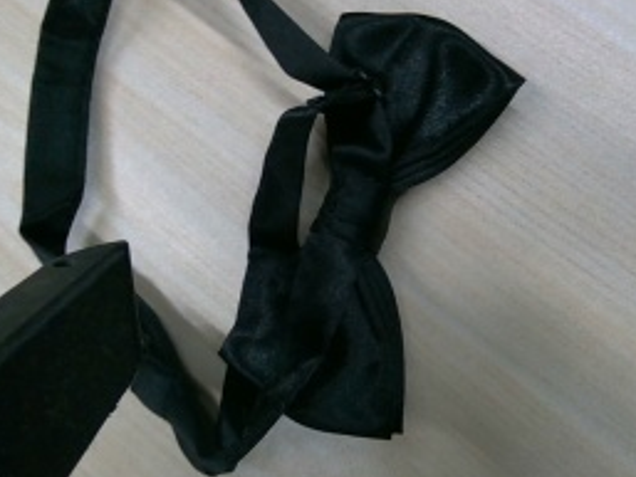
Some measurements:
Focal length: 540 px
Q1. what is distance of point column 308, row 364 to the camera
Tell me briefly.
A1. 13.7 centimetres from the camera.

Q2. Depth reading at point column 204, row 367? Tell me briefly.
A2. 15.9 centimetres, roughly.

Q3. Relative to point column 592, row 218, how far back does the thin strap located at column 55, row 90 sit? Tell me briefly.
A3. Roughly 3.0 centimetres.

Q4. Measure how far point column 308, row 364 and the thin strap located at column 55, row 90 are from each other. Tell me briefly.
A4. Roughly 11.1 centimetres.

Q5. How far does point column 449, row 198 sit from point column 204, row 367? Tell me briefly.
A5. ~8.5 centimetres

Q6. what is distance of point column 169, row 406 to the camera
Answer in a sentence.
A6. The camera is 15.5 centimetres from point column 169, row 406.

